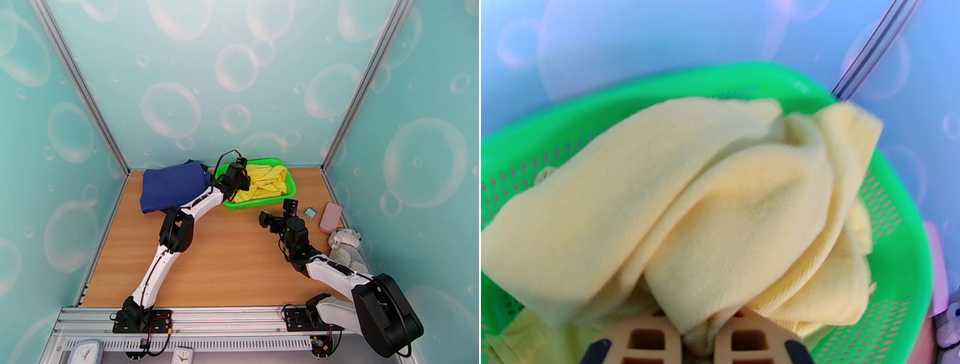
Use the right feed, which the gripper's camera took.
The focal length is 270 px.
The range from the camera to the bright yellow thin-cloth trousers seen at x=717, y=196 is 8.3 cm.
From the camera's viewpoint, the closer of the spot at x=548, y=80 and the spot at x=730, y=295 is the spot at x=730, y=295.
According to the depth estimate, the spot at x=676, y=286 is 7.1 cm from the camera.
